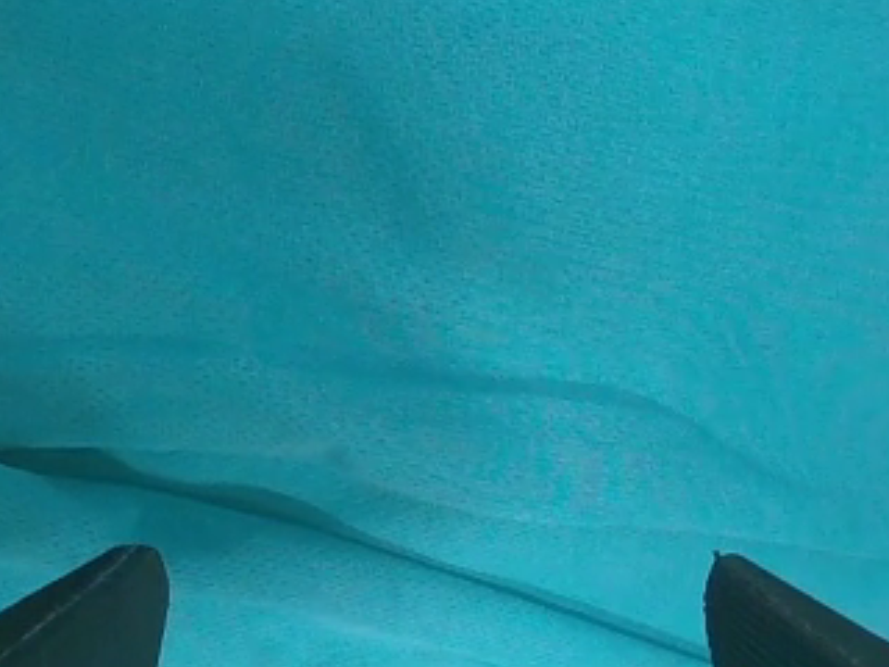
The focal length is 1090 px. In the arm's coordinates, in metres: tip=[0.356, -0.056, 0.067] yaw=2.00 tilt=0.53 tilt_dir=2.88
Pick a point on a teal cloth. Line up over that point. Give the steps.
Teal cloth: pixel (443, 201)
Where the gripper would land: (342, 444)
Gap right in the picture ~ 0.019 m
Gap up in the picture ~ 0.040 m
Picture right, in the arm's axes = (cos(yaw), sin(yaw)) = (cos(2.00), sin(2.00)) = (-0.416, 0.909)
Picture up, in the arm's axes = (-sin(yaw), cos(yaw)) = (-0.909, -0.416)
Move = gap right * picture right + gap up * picture up = 0.019 * (-0.416, 0.909) + 0.040 * (-0.909, -0.416) = (-0.044, 0.001) m
Target = tip + move = (0.356, -0.056) + (-0.044, 0.001) = (0.312, -0.055) m
Length of the move = sqrt((-0.044)**2 + 0.001**2) = 0.044 m
Lined up before the move (within 0.02 m)? 0.044 >= 0.02, so no
